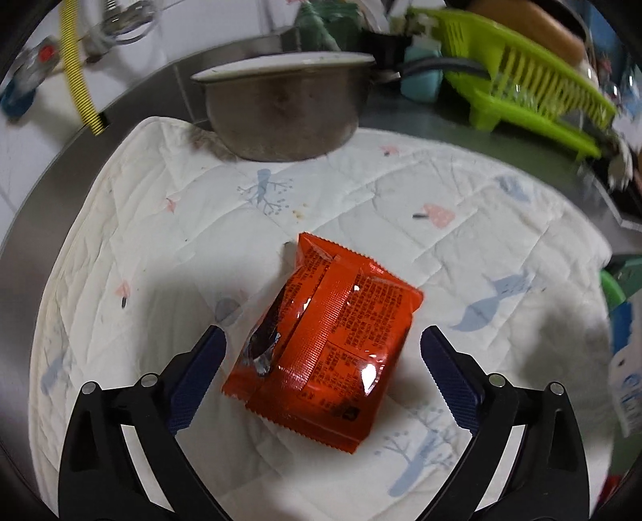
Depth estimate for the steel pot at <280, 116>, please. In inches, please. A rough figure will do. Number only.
7
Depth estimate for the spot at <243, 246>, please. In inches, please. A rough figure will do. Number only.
7
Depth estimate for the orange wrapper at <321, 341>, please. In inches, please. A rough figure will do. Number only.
4
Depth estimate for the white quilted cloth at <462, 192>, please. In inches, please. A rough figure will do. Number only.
8
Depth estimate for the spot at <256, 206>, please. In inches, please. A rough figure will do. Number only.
8
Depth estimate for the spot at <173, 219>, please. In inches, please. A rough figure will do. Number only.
8
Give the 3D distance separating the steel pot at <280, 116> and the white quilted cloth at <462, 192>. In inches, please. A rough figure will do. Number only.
7
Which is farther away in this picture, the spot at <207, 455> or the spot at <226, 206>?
spot at <226, 206>
